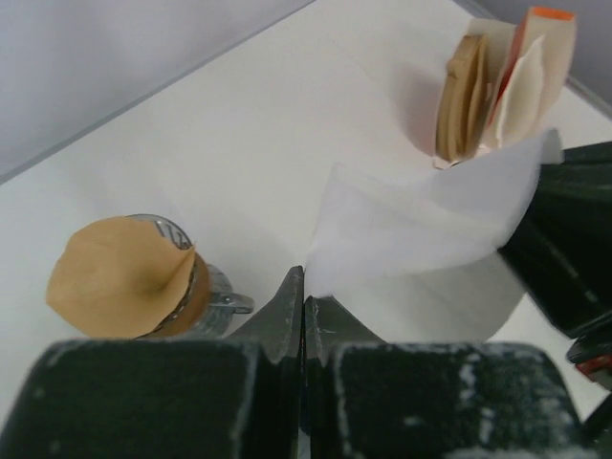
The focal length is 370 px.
the brown filter at (120,277) distance from lens (cm): 34
Distance (the brown filter at (120,277), the point at (483,167)) (cm): 32
camera-to-point at (383,40) distance (cm): 62
the point at (358,140) z-depth (cm): 55
the point at (180,88) depth from viewpoint (cm): 59
the point at (464,133) z distance from camera (cm): 51
the point at (483,167) camera depth (cm): 16
the point at (304,317) camera range (cm): 10
